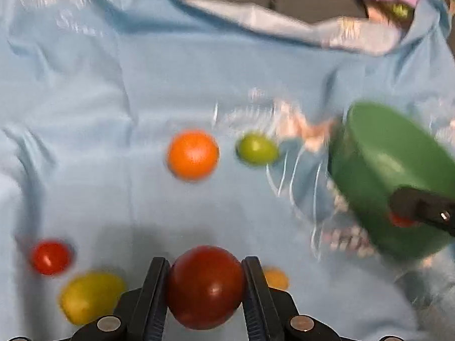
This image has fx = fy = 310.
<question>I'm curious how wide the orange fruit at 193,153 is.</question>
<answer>46 millimeters.</answer>
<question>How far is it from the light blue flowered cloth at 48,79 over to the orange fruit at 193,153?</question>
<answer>214 millimeters.</answer>
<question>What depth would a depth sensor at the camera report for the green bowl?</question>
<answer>383 millimeters.</answer>
